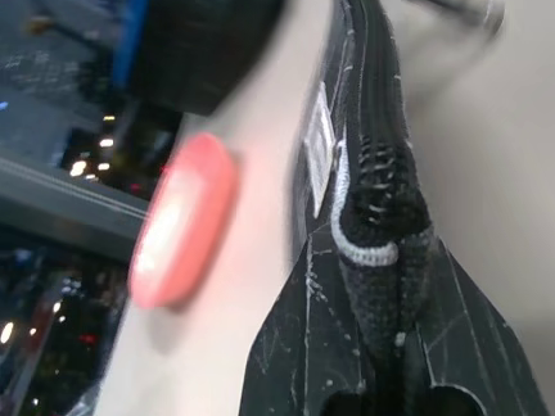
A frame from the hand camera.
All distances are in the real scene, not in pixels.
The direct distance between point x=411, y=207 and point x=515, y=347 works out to 2.2cm.
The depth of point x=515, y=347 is 6.2cm.
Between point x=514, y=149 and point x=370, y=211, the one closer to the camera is point x=370, y=211.
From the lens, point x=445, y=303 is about 6.6cm away.
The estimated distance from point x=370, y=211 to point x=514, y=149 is 12.6cm.
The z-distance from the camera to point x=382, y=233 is 6.1cm.
